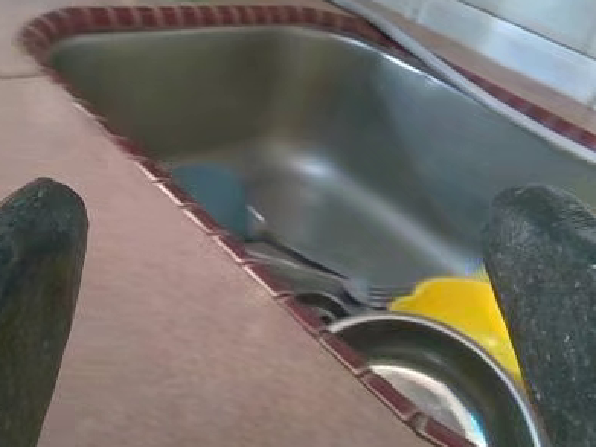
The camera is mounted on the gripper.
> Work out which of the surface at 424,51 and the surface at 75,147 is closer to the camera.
The surface at 75,147, by the look of it.
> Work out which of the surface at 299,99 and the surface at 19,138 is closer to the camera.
The surface at 19,138, by the look of it.
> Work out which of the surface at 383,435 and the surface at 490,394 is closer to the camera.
The surface at 383,435, by the look of it.
